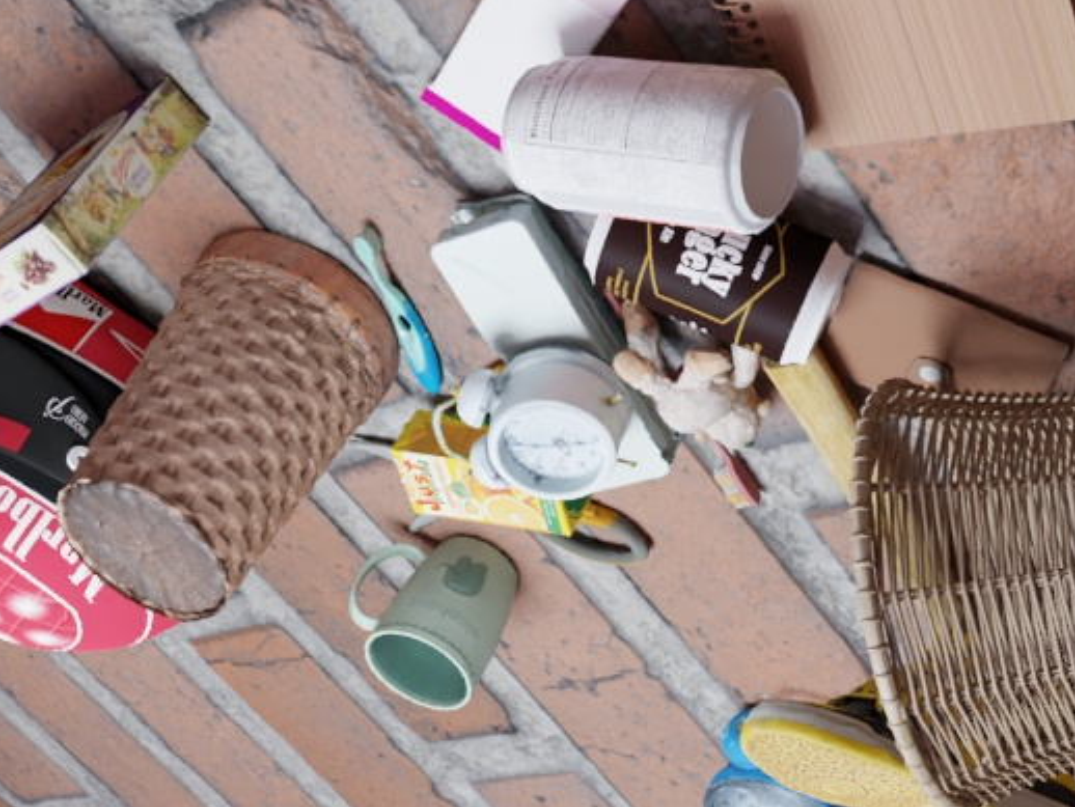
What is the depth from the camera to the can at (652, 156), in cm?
93.9
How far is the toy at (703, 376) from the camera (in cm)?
108.6
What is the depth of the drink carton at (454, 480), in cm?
122.4
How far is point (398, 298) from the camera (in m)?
1.190
